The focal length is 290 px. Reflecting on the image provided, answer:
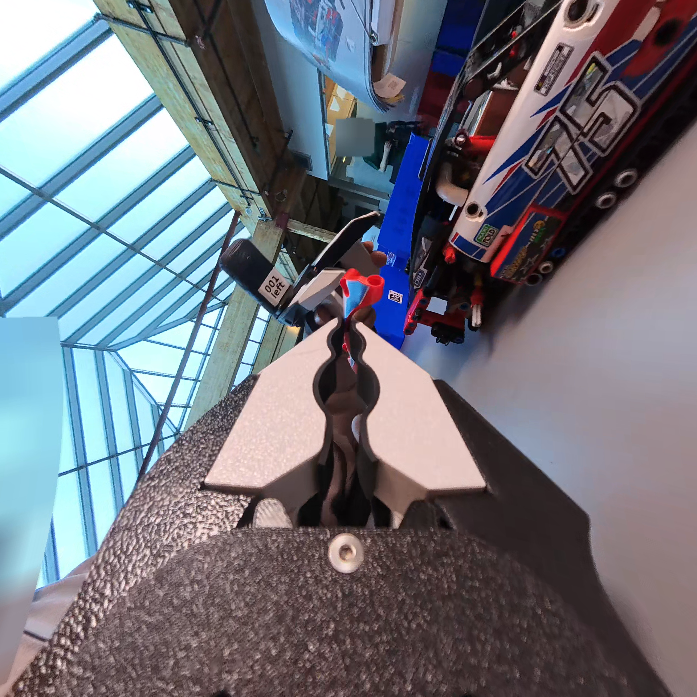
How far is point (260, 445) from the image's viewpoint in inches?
2.86

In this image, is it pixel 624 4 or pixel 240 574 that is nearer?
pixel 240 574

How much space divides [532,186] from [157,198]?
20.870 feet

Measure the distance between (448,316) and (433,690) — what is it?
0.191 meters

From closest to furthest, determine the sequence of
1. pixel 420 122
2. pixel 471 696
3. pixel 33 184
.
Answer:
pixel 471 696
pixel 33 184
pixel 420 122

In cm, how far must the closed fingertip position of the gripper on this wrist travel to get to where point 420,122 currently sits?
564.6

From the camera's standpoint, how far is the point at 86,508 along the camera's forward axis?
4.469 metres

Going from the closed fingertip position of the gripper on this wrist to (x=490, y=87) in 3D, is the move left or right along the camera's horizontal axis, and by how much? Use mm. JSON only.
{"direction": "right", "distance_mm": 58}

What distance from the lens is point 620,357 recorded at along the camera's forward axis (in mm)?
90

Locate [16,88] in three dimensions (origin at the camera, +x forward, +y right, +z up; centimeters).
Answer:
(291.8, -330.9, 259.2)

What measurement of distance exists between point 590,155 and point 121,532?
17.9cm

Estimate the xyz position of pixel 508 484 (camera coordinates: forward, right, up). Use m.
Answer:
(0.064, 0.035, -0.030)

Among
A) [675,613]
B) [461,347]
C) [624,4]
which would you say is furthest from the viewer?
[461,347]

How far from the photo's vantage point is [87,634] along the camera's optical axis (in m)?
0.044

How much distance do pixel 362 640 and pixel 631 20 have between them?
16.3 centimetres

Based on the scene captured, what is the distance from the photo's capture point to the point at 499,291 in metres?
0.185

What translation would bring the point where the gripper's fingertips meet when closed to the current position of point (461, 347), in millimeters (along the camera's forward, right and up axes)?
(75, 88, -14)

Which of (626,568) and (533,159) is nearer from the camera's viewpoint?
(626,568)

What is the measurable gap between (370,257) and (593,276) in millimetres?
211

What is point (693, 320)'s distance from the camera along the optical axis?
7.3 centimetres

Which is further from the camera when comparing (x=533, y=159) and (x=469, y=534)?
(x=533, y=159)

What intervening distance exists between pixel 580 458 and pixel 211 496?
0.351 ft

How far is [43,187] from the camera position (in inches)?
145.13

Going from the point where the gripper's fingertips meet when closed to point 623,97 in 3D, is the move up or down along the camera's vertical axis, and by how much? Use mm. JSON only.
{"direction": "up", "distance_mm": 68}

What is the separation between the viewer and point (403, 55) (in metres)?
3.655

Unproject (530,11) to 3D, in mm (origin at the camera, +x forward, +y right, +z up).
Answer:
(110, 69, 127)

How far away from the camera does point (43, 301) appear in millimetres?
4710
